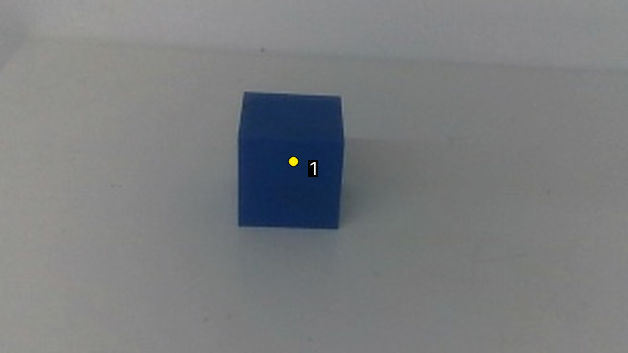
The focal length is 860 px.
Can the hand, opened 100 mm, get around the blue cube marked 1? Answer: yes
